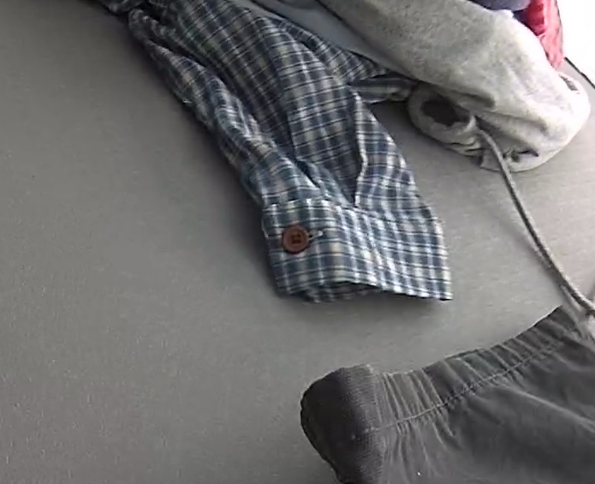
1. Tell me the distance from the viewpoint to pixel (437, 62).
approx. 38.7 cm
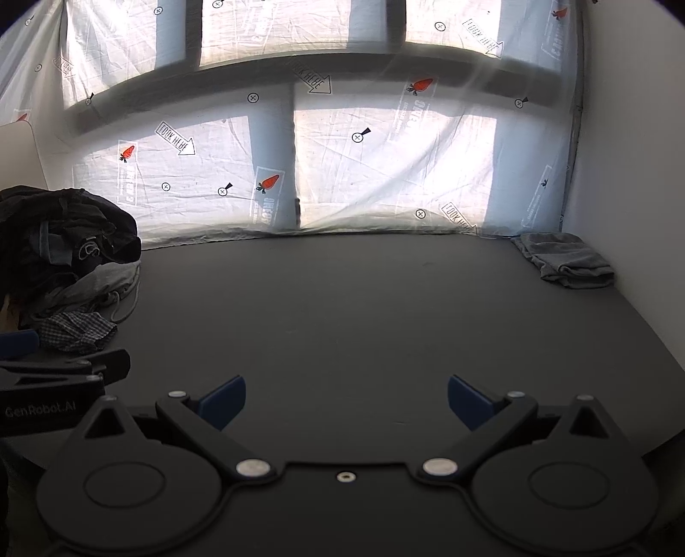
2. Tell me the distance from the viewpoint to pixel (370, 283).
approx. 71.5 cm
